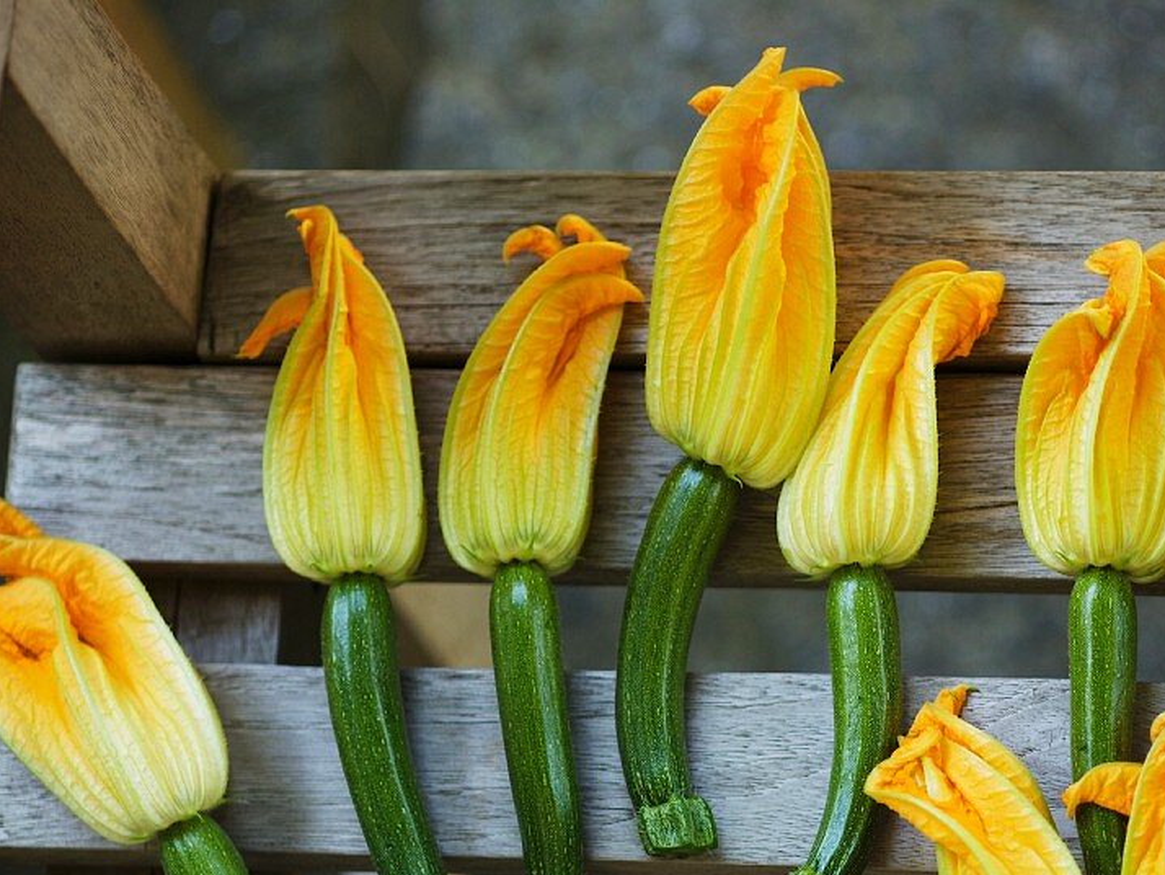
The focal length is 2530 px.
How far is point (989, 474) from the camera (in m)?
0.598
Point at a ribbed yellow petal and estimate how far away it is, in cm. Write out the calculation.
Position in the image: (744, 283)
Edges: (731, 474), (767, 53)
Apparent size = sqrt((767 - 731)^2 + (474 - 53)^2) = 423 px
Physical size ≈ 9.5 cm
Distance from the camera = focal length * physical size / apparent size = 2530 * 9.5 / 423 = 56.8 cm
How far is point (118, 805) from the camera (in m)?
0.559
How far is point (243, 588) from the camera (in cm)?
62.3
